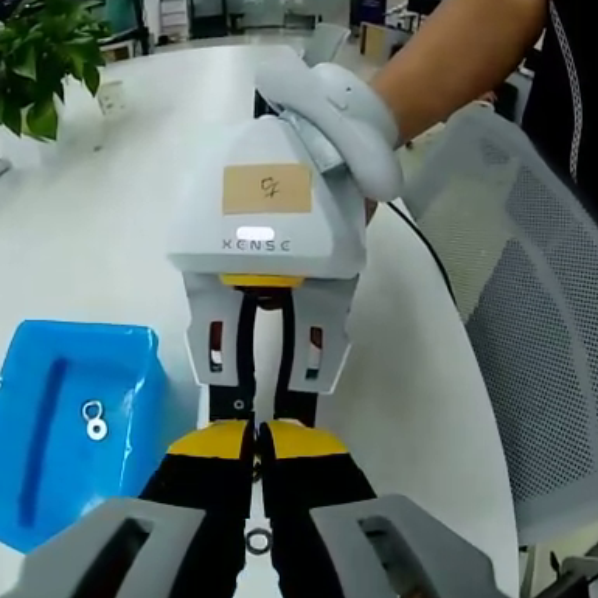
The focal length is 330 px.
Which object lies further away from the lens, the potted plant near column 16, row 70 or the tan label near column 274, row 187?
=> the potted plant
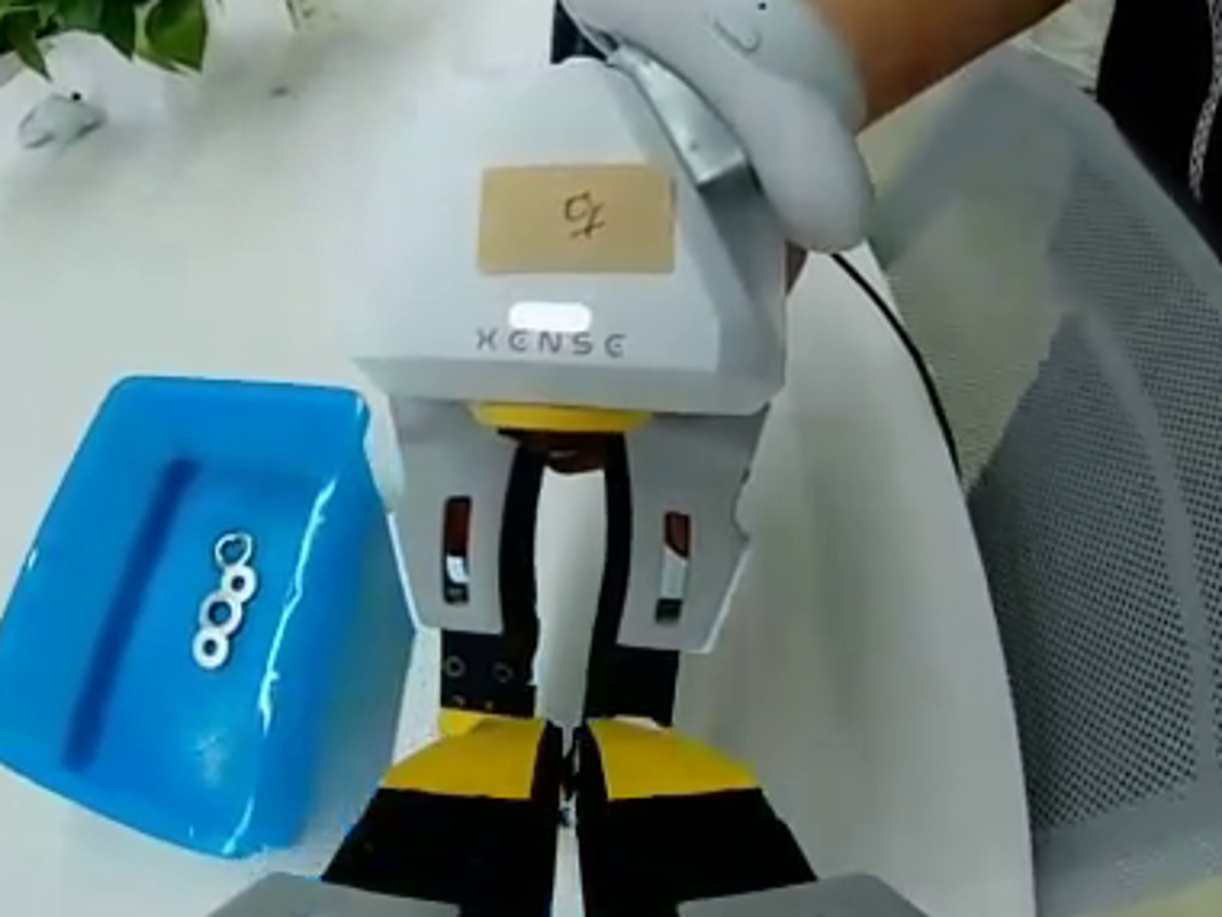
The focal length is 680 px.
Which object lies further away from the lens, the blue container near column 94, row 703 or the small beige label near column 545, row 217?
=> the blue container
